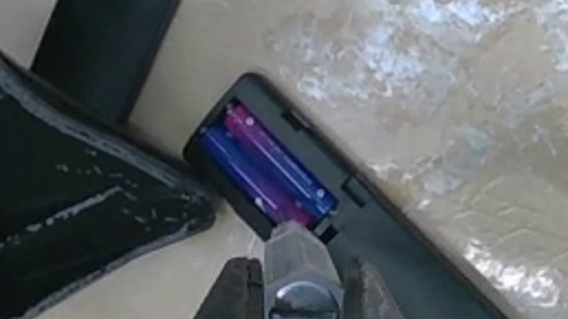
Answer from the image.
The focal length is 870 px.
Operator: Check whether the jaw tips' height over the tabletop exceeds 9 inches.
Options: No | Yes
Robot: No
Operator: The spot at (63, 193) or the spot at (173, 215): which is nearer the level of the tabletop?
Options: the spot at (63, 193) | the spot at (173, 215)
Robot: the spot at (173, 215)
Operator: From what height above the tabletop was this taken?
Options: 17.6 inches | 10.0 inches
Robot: 10.0 inches
